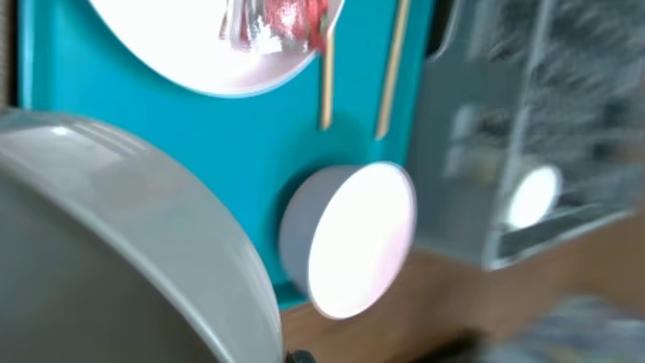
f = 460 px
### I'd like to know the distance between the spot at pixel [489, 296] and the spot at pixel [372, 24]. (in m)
0.442 m

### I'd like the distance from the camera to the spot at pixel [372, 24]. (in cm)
36.6 cm

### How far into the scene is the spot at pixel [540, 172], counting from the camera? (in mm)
398 mm

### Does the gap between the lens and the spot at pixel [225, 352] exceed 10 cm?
No

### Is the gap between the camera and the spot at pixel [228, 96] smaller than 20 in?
Yes

